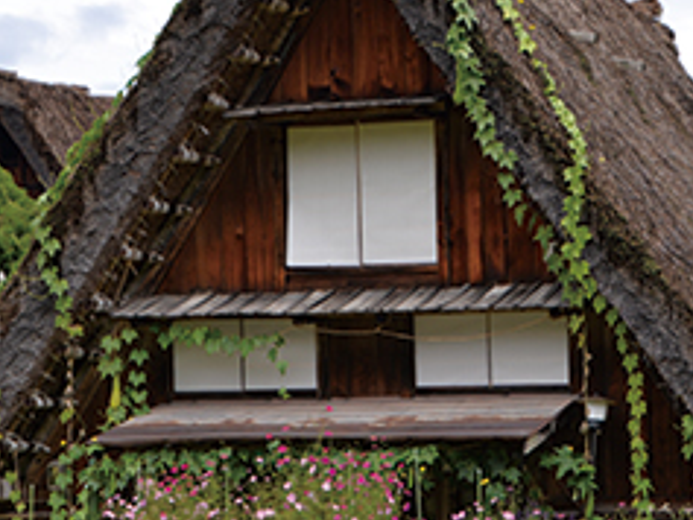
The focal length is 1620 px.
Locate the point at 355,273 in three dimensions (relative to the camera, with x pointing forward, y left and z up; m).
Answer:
(12.80, -0.07, -0.10)

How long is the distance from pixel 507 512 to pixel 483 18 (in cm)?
355

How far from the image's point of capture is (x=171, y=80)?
40.6 ft

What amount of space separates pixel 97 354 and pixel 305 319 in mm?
1747

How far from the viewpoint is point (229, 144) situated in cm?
1325

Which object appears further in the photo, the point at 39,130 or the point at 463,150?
the point at 39,130

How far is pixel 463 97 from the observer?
11661mm

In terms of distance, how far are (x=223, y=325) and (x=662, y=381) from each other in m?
3.84

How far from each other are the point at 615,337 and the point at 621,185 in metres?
1.13

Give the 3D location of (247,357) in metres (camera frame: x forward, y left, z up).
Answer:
(13.13, 0.80, -0.79)

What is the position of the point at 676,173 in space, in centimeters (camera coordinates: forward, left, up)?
(1388, -286, 75)

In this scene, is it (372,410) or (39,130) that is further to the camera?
(39,130)

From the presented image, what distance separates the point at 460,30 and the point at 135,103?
261 cm

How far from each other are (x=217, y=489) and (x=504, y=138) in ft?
10.8

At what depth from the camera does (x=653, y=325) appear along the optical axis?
10.8m

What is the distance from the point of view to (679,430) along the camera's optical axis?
11732 millimetres

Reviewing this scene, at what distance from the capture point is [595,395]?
11901 millimetres

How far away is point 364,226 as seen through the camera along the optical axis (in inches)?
505

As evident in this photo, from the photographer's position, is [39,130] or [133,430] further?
[39,130]

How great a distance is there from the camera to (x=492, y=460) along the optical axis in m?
11.7

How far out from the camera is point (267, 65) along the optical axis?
13097mm
